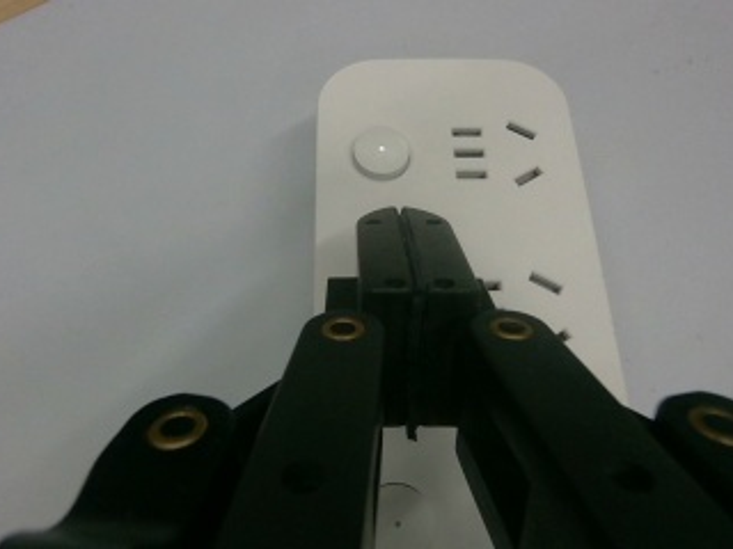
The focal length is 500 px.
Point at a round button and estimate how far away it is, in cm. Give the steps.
Pixel: (383, 152)
Endpoints: (353, 154), (408, 154)
Apparent span = 408 - 353 = 55 px
True span ~ 1.4 cm
Depth = focal length * true span / apparent span = 500 * 1.4 / 55 = 12.7 cm
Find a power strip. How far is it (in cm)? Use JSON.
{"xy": [447, 142], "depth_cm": 13.0}
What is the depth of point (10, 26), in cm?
18.3
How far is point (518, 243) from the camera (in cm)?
12.1
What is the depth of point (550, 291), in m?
0.12
